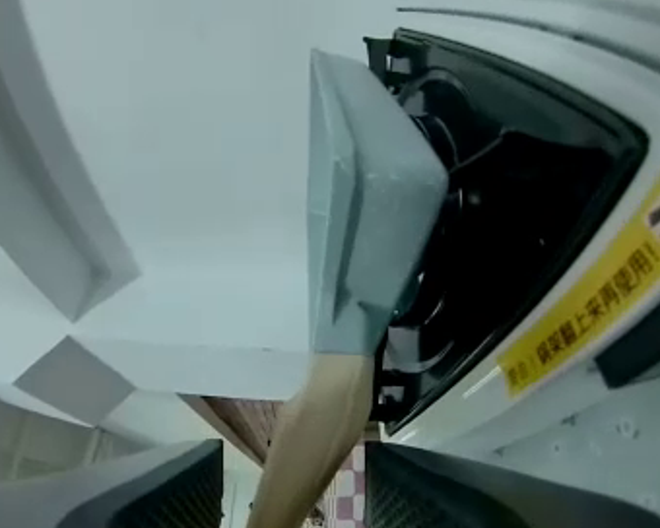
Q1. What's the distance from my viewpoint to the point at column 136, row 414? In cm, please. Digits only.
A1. 130

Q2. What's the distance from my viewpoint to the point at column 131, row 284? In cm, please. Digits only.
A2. 63

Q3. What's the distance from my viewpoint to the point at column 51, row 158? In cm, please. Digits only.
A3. 38

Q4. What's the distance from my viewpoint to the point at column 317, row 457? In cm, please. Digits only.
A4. 8

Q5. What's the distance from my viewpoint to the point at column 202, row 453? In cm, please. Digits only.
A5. 7

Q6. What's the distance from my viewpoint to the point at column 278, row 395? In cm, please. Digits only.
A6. 78

